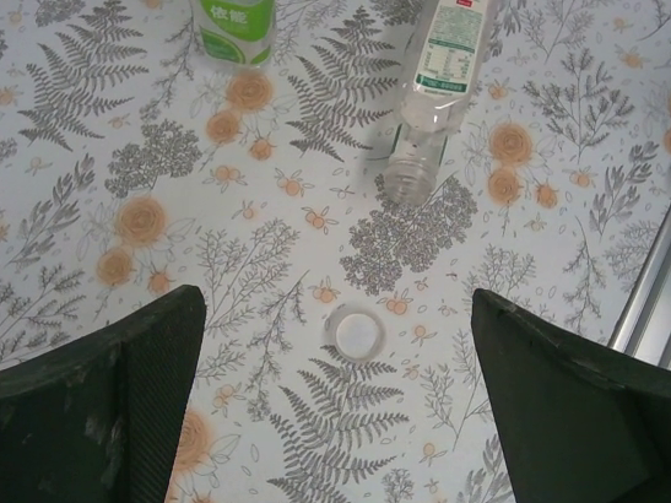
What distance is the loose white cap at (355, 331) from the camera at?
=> 38.4 cm.
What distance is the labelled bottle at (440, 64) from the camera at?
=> 37.5 cm.
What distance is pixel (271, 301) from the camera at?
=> 38.6 cm.
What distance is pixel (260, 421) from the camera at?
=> 36.7 cm.
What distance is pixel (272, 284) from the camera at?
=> 38.9 cm.
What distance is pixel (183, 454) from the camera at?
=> 35.9 cm.
